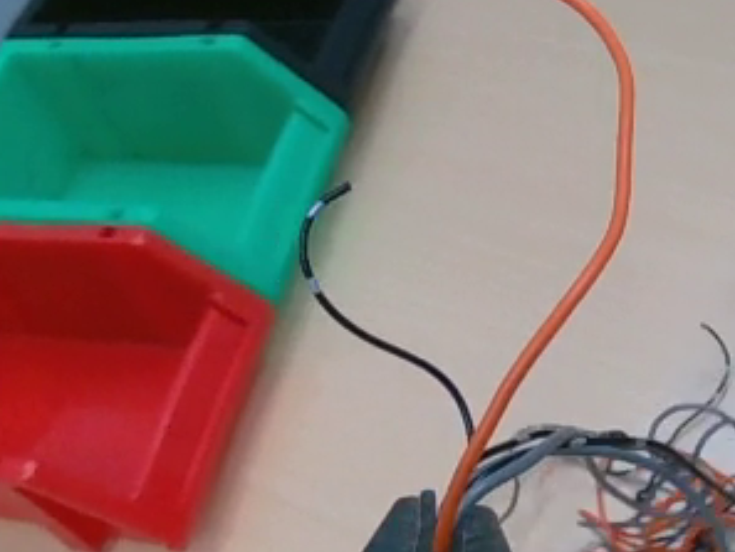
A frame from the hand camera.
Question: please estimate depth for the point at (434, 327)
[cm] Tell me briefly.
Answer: The point at (434, 327) sits about 45.1 cm away.

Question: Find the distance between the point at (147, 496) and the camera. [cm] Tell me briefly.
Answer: The camera is 38.1 cm from the point at (147, 496).

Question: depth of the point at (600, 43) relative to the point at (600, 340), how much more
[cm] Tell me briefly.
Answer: My estimate is 12.3 cm.

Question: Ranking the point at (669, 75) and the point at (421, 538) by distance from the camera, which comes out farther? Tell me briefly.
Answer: The more distant is the point at (669, 75).

